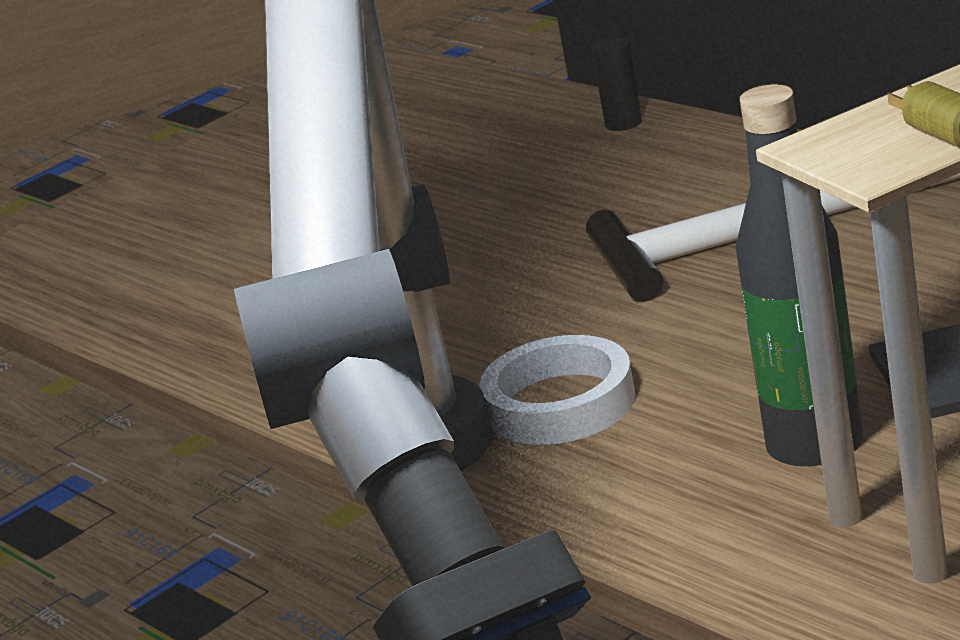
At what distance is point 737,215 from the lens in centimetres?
158.9

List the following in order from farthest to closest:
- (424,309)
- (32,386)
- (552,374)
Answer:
1. (32,386)
2. (552,374)
3. (424,309)

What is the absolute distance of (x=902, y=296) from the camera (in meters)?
1.113

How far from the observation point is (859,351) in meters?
1.430

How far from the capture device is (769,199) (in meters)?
1.253

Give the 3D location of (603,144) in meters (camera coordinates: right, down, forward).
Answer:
(0.102, -0.145, 1.807)

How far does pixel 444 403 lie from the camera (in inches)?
54.67

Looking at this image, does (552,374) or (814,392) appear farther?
(552,374)

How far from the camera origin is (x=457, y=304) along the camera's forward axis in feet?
5.249

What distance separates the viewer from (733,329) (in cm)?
148.8

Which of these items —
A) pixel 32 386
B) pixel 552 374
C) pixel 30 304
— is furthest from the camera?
pixel 32 386

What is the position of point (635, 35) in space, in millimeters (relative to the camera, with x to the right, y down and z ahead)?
(157, -288, 2214)

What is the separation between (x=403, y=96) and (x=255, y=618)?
98.7 cm

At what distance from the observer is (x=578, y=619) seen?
2625 millimetres

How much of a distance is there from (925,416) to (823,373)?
0.079 meters

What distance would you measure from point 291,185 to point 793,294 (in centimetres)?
37.7

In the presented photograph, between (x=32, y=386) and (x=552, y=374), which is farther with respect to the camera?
(x=32, y=386)

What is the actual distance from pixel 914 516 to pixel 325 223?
0.390m

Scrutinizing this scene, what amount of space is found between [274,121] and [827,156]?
0.292 m

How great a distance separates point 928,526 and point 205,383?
0.589 metres

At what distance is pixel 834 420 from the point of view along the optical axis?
122.4 centimetres

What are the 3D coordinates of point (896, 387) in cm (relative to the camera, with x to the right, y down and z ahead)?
(21.7, 3.5, 114.1)
